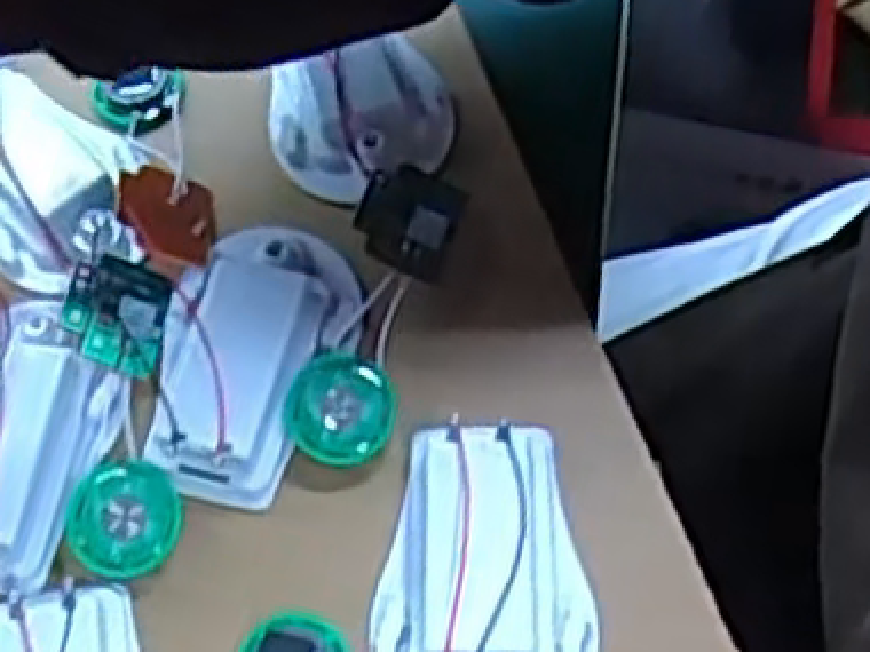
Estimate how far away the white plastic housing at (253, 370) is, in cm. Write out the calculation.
Opposite edges: (302, 231), (184, 497)
Physical size ~ 7.9 cm
Apparent size = sqrt((302 - 184)**2 + (497 - 231)**2) = 291 px
Focal length ~ 1450 px
Distance from the camera = focal length * physical size / apparent size = 1450 * 7.9 / 291 = 39.4 cm
